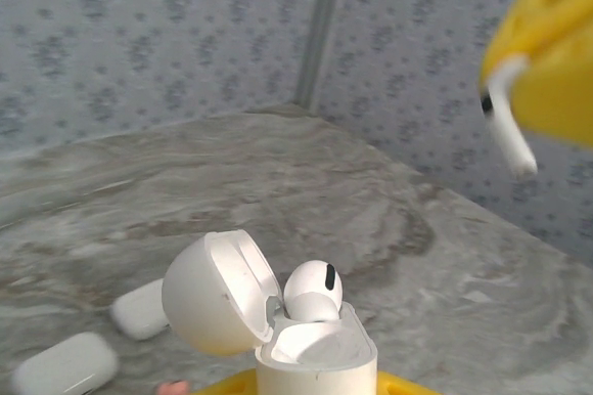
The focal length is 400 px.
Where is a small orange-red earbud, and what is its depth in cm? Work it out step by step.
Pixel: (170, 389)
Edges: (155, 394), (189, 389)
Apparent size = √((189 - 155)² + (394 - 389)²) = 34 px
True size ≈ 2.4 cm
Distance = focal length · true size / apparent size = 400 · 2.4 / 34 = 28.2 cm
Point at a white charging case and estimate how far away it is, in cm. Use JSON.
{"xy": [317, 394], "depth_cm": 6.5}
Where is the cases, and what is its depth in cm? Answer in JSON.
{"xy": [64, 370], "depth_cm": 26.7}
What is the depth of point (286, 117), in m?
0.756
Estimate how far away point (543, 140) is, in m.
0.638
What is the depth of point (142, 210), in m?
0.446
